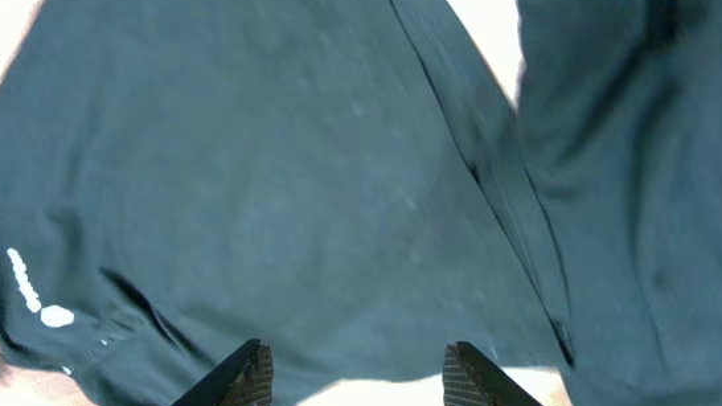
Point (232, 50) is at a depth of 280mm.
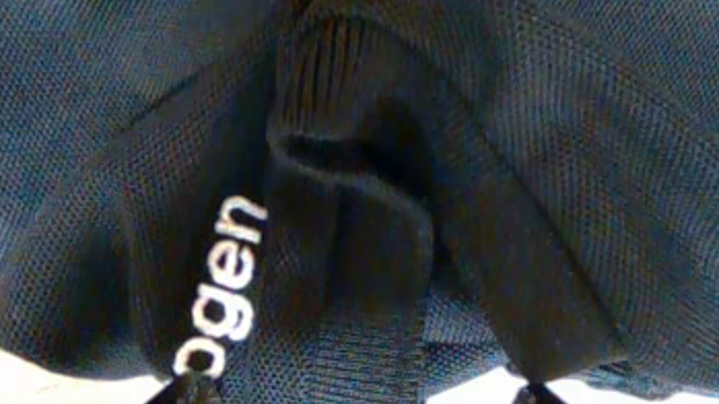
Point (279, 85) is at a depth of 98mm.
